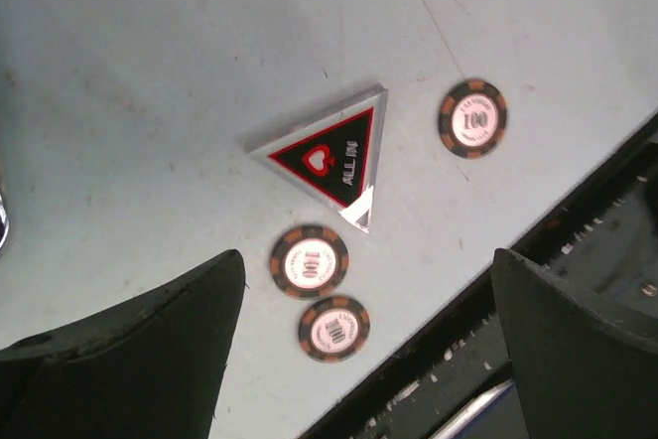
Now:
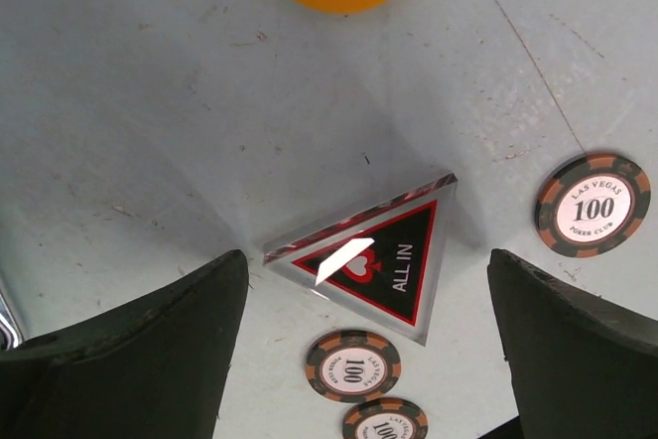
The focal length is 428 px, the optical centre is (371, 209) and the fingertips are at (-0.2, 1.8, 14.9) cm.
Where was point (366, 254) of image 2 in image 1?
[324, 150]
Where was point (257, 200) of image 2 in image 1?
[243, 102]
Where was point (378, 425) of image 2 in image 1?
[330, 324]
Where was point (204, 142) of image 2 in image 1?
[207, 51]
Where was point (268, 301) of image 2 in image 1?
[244, 198]
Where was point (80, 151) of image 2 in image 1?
[102, 49]
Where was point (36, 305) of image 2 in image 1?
[25, 200]
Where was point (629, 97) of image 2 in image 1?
[487, 44]
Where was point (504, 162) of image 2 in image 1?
[416, 83]
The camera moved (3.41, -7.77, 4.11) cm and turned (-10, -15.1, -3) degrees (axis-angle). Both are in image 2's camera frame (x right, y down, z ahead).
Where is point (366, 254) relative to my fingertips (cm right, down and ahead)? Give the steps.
Match in image 1: (324, 150)
Lens distortion: small
Corrected for the turn = (324, 150) rotated by (10, 15.1, 3) degrees = (444, 71)
Shift in y = 71 − 254 = -183 px
Pixels from centre = 71 − 209 = -138 px
Depth = (focal length × move down − pixels from centre × move ahead) / shift = (428 × (-7.77) − (-138) × 4.11) / (-183) = (-3325.56 − (-567.18)) / (-183) = -2758.38 / (-183) = 15.1 cm
Right of the camera = (x − centre x) × depth / focal length = (366 − 371) × 15.1 / 428 = -0.2 cm
Down from the camera = (y − centre y) × depth / focal length = (254 − 209) × 15.1 / 428 = 1.6 cm
From the fingertips = (right, down, depth) − fingertips = (-0.2, 1.6, 15.1) − (-0.2, 1.8, 14.9) = (0.0, -0.2, 0.2) cm
Is that point where the fingertips would close? yes
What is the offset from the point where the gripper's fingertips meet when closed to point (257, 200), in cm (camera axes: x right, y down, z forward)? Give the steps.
Match in image 1: (243, 102)
Lens distortion: small
Corrected for the turn = (243, 102) rotated by (10, 15.1, 3) degrees = (363, 20)
Shift in y = 20 − 200 = -180 px
Pixels from centre = 20 − 209 = -189 px
Depth = (focal length × move down − pixels from centre × move ahead) / shift = (428 × (-7.77) − (-189) × 4.11) / (-180) = (-3325.56 − (-776.79)) / (-180) = -2548.77 / (-180) = 14.2 cm
Right of the camera = (x − centre x) × depth / focal length = (257 − 371) × 14.2 / 428 = -3.8 cm
Down from the camera = (y − centre y) × depth / focal length = (200 − 209) × 14.2 / 428 = -0.3 cm
From the fingertips = (right, down, depth) − fingertips = (-3.8, -0.3, 14.2) − (-0.2, 1.8, 14.9) = (-3.6, -2.1, -0.7) cm
Is that point where the fingertips would close? no
